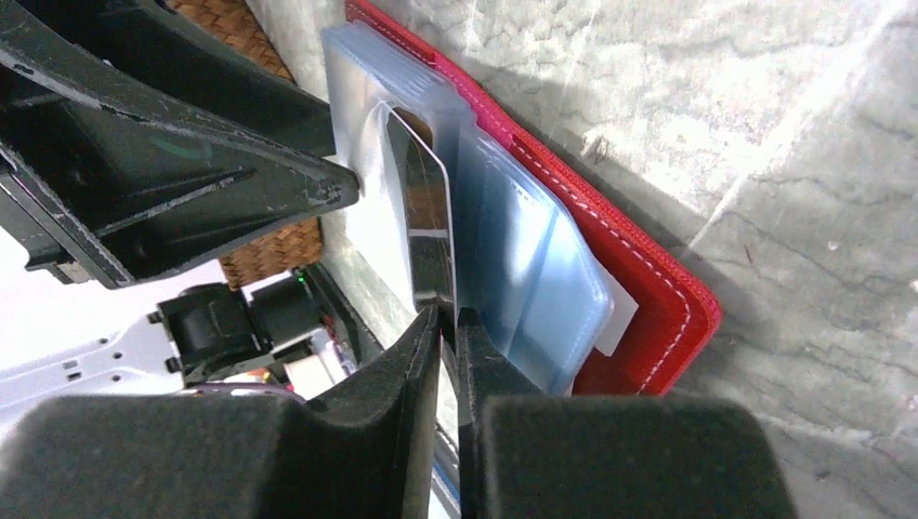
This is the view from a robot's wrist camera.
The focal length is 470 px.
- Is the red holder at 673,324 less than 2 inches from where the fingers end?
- no
